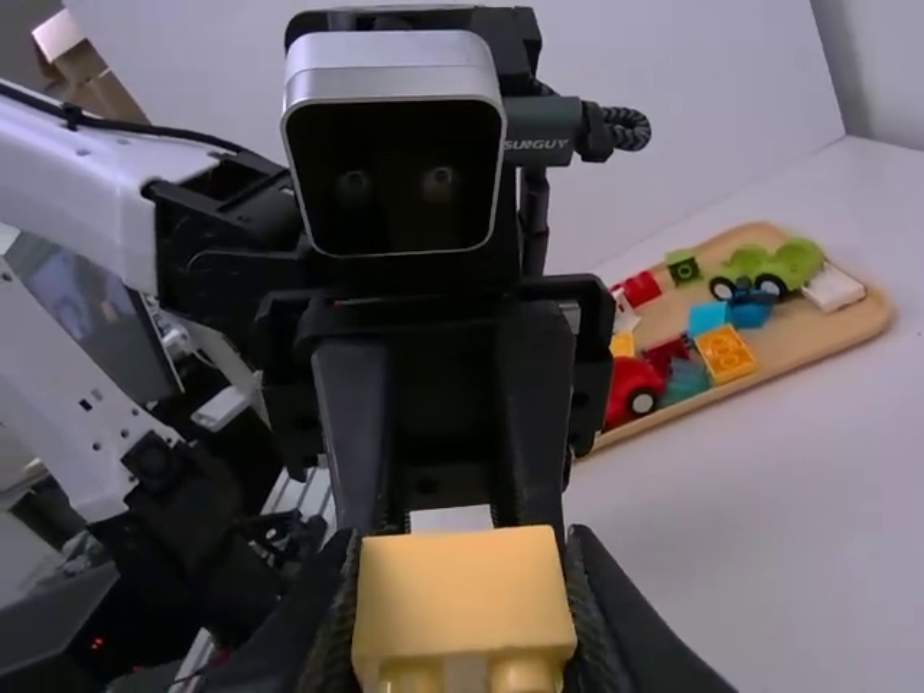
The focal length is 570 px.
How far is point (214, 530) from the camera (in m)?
0.398
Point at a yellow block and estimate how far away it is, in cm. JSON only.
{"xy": [462, 598], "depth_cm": 8.1}
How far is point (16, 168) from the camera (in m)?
0.242
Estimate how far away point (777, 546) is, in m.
0.323
